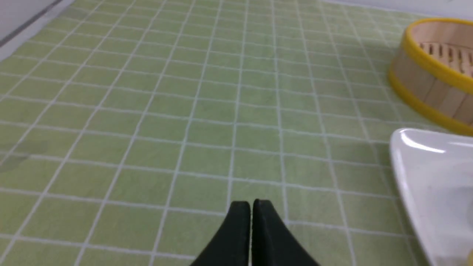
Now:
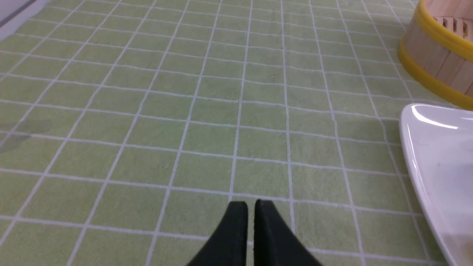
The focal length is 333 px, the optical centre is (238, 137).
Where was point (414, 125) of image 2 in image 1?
[404, 149]
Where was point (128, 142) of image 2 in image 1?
[125, 163]
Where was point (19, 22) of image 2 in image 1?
[18, 43]
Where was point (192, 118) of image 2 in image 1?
[188, 140]
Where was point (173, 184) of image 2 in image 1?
[170, 204]
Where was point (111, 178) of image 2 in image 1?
[109, 198]
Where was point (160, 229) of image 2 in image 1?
[157, 250]
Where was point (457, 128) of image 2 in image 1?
[445, 152]
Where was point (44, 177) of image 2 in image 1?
[43, 197]
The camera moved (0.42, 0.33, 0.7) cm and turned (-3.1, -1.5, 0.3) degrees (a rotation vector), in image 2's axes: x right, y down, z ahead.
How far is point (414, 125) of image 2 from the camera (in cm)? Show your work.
In image 1: (404, 149)
Lens distortion: small
Without the rotation = (404, 149) rotated by (3.1, 1.5, -0.3) degrees = (415, 130)
Disparity in y = 130 - 125 = 5 px, too small to triangulate
Depth ≈ 31.8 cm
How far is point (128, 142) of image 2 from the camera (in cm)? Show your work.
In image 1: (125, 163)
Lens distortion: small
Without the rotation = (125, 163) rotated by (3.1, 1.5, -0.3) degrees = (135, 145)
Disparity in x = 135 - 128 = 7 px, too small to triangulate
Depth ≈ 29.1 cm
